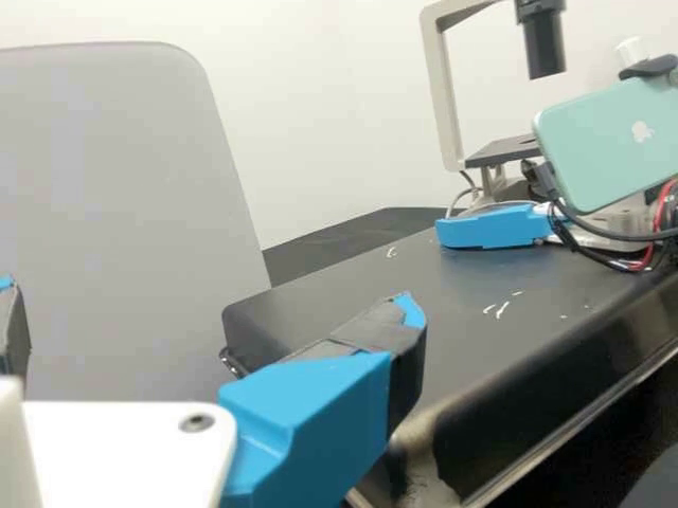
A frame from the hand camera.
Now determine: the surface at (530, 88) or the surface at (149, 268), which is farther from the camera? I think the surface at (530, 88).
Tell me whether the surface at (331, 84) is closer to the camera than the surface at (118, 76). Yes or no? no
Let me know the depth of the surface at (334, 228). 132.8 cm from the camera.
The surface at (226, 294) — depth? About 47.2 cm from the camera.
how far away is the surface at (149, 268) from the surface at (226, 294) 7.7 cm
